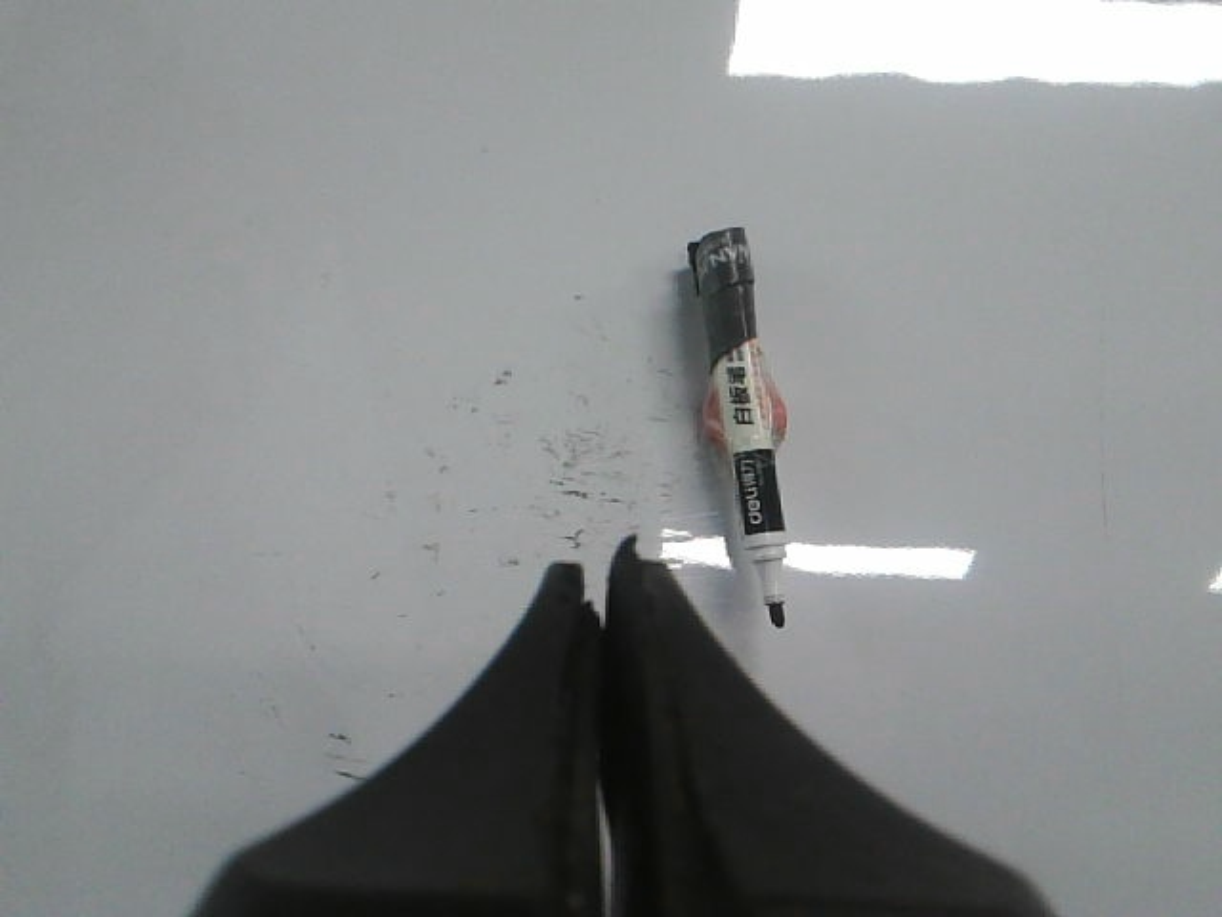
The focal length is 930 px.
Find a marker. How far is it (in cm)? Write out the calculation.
Position in the image: (745, 415)
Endpoints: (703, 238), (780, 573)
Apparent size = sqrt((780 - 703)^2 + (573 - 238)^2) = 344 px
Physical size: about 11.8 cm
Distance = focal length * physical size / apparent size = 930 * 11.8 / 344 = 31.9 cm
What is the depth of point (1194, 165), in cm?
36.2
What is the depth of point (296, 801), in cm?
31.5
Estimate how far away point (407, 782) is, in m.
0.07
